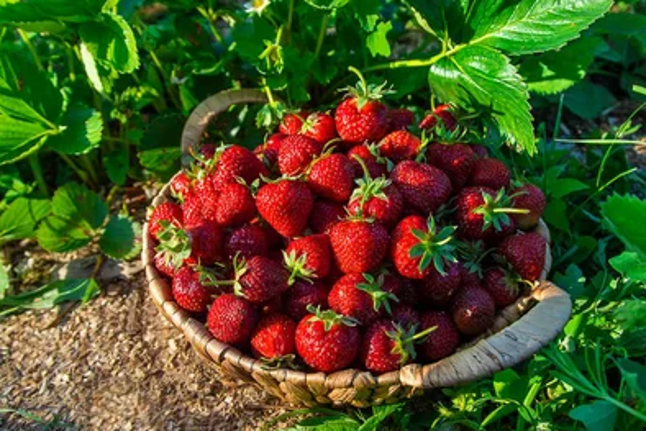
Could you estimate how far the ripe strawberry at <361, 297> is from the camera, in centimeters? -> The camera is 65.9 centimeters from the ripe strawberry at <361, 297>.
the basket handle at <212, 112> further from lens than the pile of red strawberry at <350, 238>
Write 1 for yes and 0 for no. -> 1
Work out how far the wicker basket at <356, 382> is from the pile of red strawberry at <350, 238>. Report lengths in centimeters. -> That's roughly 8.4 centimeters.
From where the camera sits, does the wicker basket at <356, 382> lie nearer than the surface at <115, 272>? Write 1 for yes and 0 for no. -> 1
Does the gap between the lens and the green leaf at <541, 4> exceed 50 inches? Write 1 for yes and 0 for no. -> 0
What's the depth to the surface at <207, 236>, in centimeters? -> 68.8 centimeters, roughly.
